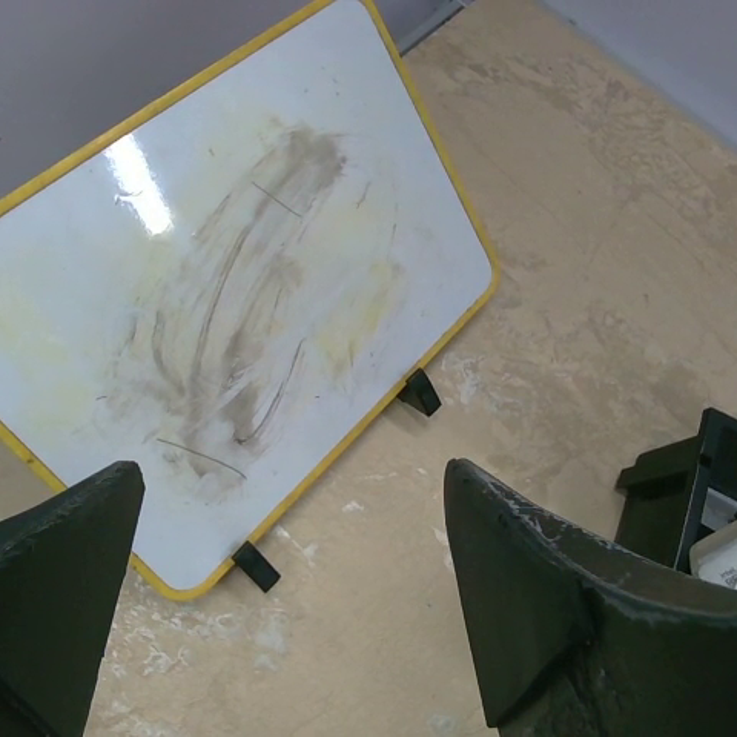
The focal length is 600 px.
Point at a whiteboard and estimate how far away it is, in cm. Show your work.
Location: (204, 306)
Endpoints: (27, 454), (401, 79)
Size in pixels = sqrt((401 - 27)**2 + (454 - 79)**2) = 530 px
Physical size ~ 29.0 cm
Distance = focal length * physical size / size in pixels = 600 * 29.0 / 530 = 32.8 cm
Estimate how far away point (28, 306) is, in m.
0.261
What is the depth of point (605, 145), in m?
0.503
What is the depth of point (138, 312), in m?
0.288
